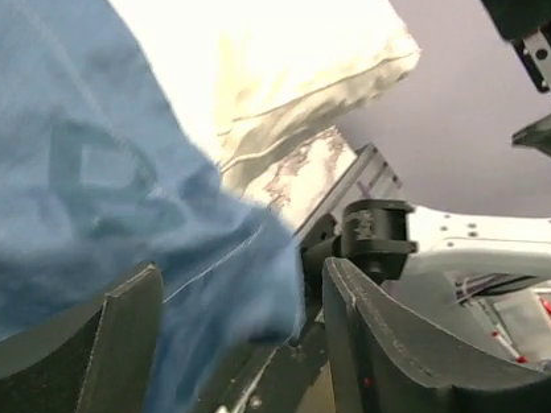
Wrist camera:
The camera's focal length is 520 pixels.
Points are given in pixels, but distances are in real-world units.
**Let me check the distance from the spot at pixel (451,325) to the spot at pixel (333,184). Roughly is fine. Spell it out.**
Thirty centimetres

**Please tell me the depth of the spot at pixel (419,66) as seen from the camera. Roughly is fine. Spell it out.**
Seventy-six centimetres

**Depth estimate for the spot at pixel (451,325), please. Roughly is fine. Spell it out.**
Eighty-three centimetres

